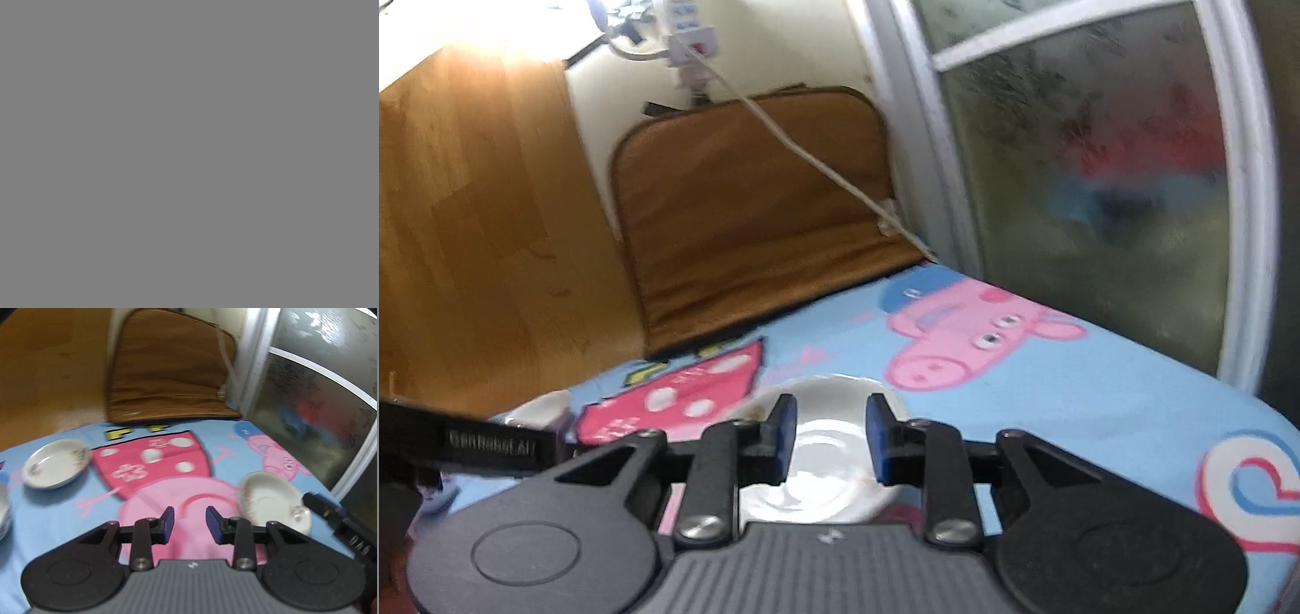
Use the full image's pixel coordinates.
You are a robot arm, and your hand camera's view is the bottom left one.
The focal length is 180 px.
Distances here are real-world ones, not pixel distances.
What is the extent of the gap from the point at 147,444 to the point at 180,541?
181 mm

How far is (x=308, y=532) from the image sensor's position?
0.172m

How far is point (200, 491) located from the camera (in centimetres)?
23.6

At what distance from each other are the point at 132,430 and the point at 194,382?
0.858 feet

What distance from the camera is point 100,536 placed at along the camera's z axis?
0.080 m

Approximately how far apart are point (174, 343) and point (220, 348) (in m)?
0.162

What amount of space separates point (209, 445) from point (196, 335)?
314 millimetres

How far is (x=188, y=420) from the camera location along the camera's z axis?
406mm

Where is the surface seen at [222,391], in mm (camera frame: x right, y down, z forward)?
(106, -271, 559)

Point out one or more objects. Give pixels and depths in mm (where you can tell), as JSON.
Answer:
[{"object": "brown cushion", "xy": [170, 371], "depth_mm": 406}, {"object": "white floral plate", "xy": [270, 496], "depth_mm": 228}, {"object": "bowl", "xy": [3, 510]}, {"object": "cartoon tablecloth", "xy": [153, 496], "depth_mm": 214}]

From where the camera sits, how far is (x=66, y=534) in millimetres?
146

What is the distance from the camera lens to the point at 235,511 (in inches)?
8.64

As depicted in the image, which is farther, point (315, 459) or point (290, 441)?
point (290, 441)

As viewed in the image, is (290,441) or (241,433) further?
(290,441)

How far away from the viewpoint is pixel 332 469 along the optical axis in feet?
1.328

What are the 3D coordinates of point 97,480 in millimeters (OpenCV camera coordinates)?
(-130, 15, 216)

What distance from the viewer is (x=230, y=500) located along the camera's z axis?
0.762 ft
